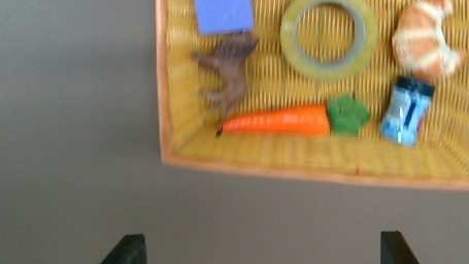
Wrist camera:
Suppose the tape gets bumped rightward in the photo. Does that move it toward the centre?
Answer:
no
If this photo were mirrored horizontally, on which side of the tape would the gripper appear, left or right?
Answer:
right
